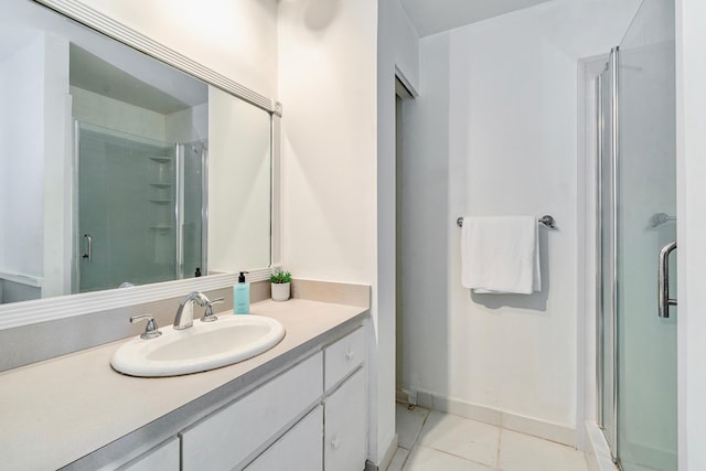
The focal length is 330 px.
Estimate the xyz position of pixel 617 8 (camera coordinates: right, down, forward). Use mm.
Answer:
(1264, -1087, 1557)

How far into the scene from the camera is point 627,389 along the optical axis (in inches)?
50.6

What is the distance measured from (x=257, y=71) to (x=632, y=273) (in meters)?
1.82

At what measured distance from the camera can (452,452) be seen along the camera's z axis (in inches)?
63.5

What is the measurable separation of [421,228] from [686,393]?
1417mm

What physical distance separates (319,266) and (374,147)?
606 mm

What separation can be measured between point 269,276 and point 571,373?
1613 mm

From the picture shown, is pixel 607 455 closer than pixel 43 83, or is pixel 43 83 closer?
pixel 43 83

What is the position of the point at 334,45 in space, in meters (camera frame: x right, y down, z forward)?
(-0.08, -0.88, 1.50)

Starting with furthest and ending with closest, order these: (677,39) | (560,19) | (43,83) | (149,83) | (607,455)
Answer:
(560,19) > (607,455) > (149,83) > (43,83) > (677,39)

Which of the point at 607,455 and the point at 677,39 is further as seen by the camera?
the point at 607,455

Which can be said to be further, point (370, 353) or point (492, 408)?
point (492, 408)

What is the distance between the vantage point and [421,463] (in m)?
1.54

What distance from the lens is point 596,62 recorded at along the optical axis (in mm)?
1600

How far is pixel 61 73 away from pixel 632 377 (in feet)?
7.16

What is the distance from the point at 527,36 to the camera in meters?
1.74

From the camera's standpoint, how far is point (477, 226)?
5.86ft

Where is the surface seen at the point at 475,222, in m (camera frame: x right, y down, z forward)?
(0.68, -0.07, 1.79)

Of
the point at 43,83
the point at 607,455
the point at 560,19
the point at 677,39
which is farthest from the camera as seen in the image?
the point at 560,19

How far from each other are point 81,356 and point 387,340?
3.73 ft

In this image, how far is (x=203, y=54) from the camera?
1.30 m

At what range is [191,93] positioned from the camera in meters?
1.28

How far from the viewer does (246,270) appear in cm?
150
